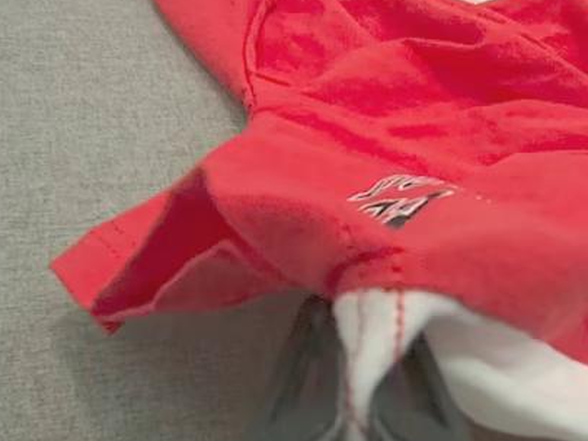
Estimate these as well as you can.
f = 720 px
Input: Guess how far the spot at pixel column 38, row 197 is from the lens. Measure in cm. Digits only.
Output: 20.8
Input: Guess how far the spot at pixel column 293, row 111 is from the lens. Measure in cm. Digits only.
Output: 24.5
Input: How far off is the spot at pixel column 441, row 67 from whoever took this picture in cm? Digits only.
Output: 26.8
